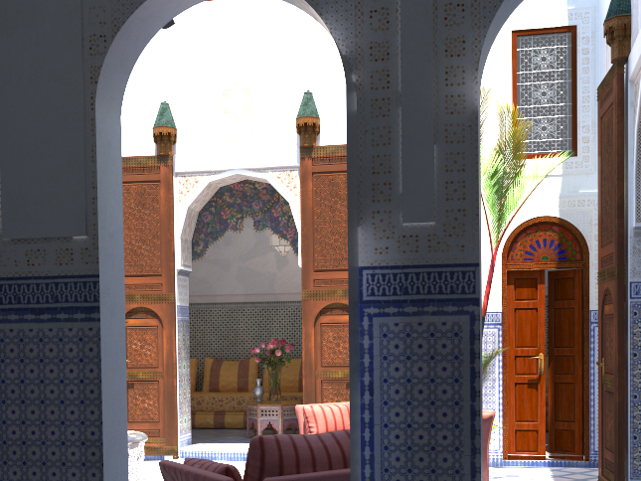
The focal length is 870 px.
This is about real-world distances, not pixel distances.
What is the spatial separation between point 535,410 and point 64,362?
16.0 feet

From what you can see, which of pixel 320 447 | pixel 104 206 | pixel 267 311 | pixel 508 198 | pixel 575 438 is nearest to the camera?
pixel 104 206

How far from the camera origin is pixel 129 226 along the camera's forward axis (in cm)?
731

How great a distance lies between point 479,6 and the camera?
2.26 m

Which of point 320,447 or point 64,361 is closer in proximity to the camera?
point 64,361

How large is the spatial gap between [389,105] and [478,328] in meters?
0.61

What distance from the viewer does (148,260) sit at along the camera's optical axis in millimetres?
7258

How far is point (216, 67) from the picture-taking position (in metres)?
7.38

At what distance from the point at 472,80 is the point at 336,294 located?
187 inches

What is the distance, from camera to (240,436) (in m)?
8.04

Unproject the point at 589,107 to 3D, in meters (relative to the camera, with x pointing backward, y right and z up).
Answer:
(-6.70, 2.01, 0.98)

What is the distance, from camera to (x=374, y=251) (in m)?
2.25

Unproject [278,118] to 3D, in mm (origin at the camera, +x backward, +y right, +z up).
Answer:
(-7217, -335, 962)

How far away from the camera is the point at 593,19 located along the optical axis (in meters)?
6.77

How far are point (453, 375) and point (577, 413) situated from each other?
187 inches

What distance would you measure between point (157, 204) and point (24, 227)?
4.87 metres

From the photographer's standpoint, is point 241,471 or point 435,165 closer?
point 435,165

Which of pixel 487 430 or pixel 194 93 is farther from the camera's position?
pixel 194 93

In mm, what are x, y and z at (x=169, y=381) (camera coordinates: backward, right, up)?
(-7123, -1251, -1159)

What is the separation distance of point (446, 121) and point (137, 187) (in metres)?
5.41

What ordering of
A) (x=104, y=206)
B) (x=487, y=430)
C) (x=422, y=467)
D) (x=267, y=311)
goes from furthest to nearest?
1. (x=267, y=311)
2. (x=487, y=430)
3. (x=104, y=206)
4. (x=422, y=467)

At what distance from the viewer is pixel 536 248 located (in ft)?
22.0

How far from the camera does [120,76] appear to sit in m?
2.40
